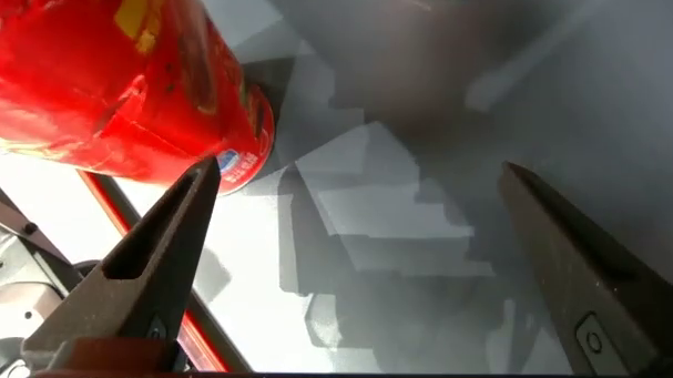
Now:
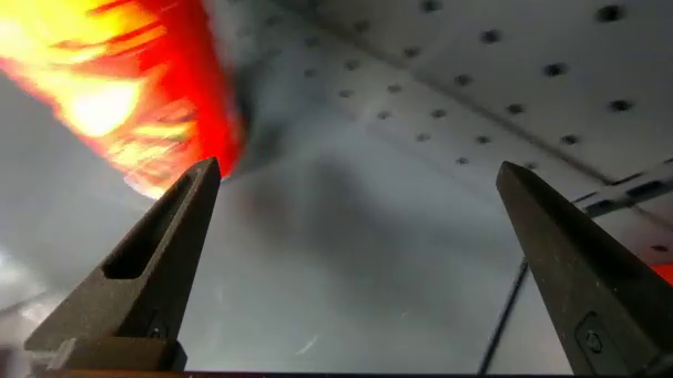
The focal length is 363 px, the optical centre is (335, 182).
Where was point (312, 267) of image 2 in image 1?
[542, 78]
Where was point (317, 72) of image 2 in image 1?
out of view
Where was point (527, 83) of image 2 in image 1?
out of view
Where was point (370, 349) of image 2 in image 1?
[588, 165]
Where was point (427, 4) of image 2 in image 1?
out of view
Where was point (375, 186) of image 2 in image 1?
[624, 16]
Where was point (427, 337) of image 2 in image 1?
[649, 171]
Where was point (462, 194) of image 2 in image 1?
out of view
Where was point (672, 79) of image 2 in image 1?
out of view
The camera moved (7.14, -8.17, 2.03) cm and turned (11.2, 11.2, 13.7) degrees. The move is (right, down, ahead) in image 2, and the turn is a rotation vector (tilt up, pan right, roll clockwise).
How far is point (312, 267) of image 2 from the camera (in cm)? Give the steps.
Match in image 1: (542, 78)
Lens distortion: small
Corrected for the turn = (542, 78) rotated by (-11.2, -11.2, -13.7) degrees = (432, 124)
Disparity in y = 124 - 267 = -143 px
Pixels from centre = 124 - 182 = -58 px
Depth = (focal length * move down - pixels from centre * move ahead) / disparity = (363 * (-8.17) - (-58) * 2.03) / (-143) = (-2965.71 - (-117.74)) / (-143) = -2847.97 / (-143) = 19.9 cm
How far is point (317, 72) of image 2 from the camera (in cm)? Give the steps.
Match in image 1: out of view, so can't triangulate
Depth by eye ~ 21.5 cm
